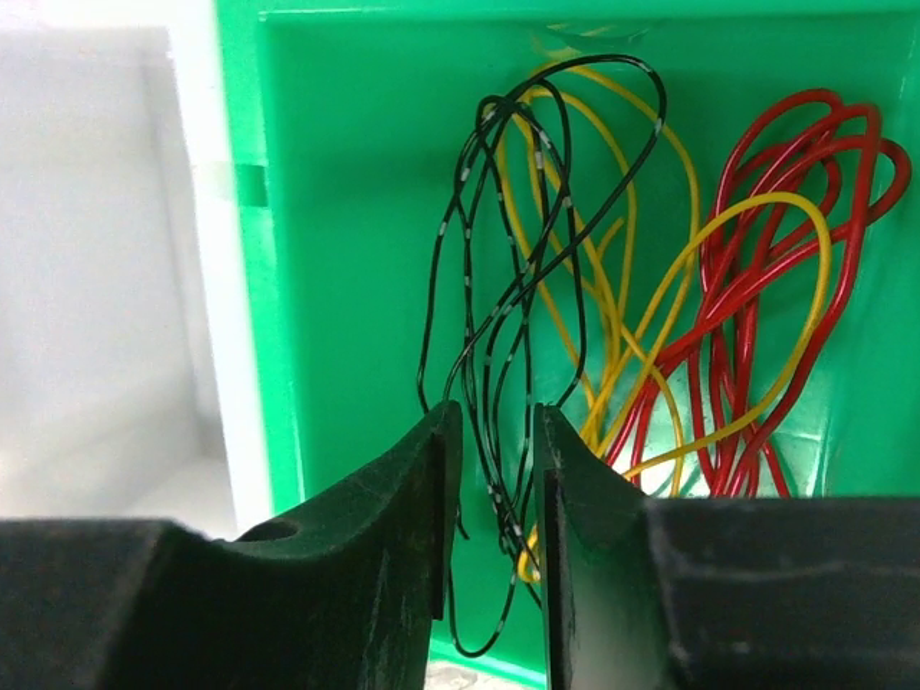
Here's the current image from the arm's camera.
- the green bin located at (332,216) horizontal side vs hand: Left
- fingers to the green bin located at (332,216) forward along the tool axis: 0.5 in
